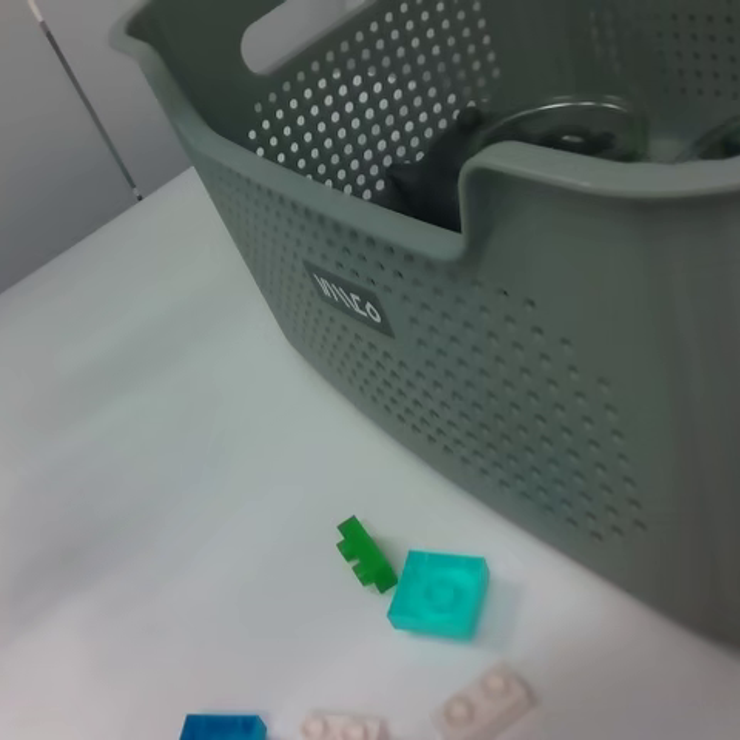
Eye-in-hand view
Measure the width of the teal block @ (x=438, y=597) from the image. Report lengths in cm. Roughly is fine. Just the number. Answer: 3
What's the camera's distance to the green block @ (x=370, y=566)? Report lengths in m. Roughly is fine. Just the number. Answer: 0.38
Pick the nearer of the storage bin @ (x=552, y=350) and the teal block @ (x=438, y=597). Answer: storage bin
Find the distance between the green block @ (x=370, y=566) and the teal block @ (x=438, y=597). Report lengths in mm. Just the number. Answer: 33
